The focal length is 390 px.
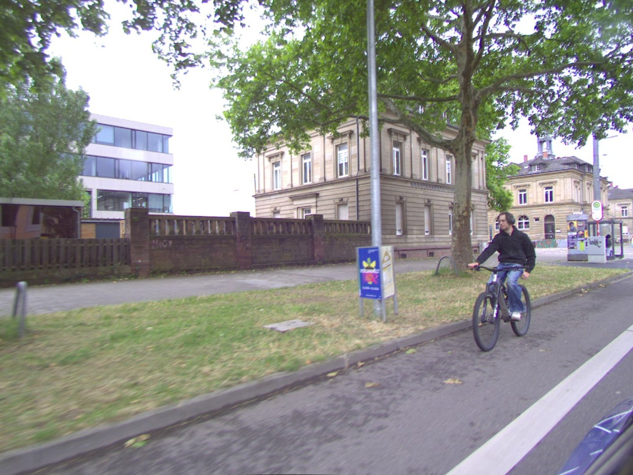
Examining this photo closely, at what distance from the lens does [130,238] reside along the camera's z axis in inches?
558

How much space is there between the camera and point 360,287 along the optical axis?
720 centimetres

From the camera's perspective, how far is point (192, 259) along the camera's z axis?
15.9 meters

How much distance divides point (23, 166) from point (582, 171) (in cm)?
6500

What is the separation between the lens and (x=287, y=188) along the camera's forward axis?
99.8 ft

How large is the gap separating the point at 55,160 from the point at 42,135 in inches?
125

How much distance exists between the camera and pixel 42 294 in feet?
33.6

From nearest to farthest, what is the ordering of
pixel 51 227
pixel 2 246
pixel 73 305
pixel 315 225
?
pixel 73 305, pixel 2 246, pixel 51 227, pixel 315 225

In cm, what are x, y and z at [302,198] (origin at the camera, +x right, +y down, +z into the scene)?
(-107, -279, 2910)

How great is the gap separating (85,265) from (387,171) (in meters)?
18.4

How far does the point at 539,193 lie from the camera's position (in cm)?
5765

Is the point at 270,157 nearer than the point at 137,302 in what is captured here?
No

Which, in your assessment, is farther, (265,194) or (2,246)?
(265,194)

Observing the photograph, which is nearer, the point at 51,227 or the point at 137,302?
the point at 137,302

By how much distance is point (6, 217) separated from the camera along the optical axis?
41.2 feet

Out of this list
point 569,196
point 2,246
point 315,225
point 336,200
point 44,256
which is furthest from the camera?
point 569,196

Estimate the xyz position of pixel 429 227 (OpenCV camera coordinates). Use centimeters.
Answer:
(814, -75, 2911)

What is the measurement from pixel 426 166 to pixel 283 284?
20.4 meters

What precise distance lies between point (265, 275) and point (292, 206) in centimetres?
1496

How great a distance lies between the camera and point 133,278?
46.4 ft

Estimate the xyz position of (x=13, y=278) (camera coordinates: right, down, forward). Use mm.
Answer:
(-9419, 1226, 11654)

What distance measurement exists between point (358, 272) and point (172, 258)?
10420 millimetres

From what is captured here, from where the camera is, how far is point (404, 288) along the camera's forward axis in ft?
36.2
